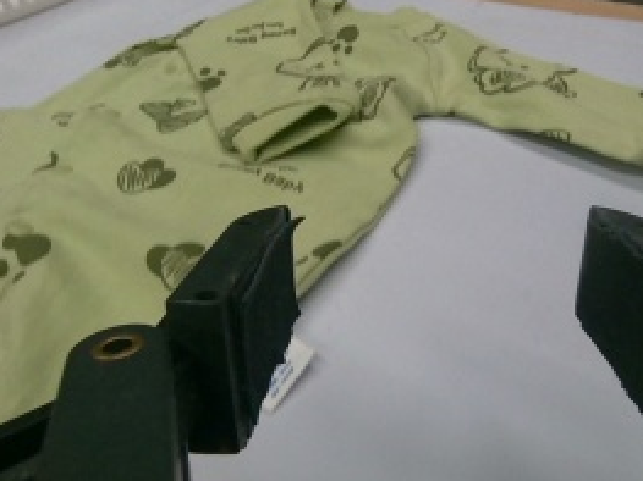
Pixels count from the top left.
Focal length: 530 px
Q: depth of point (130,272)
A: around 226 millimeters
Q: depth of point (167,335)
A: around 74 millimeters
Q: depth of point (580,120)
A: around 263 millimeters
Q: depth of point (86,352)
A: around 71 millimeters
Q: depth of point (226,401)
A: around 75 millimeters
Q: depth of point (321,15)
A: around 426 millimeters
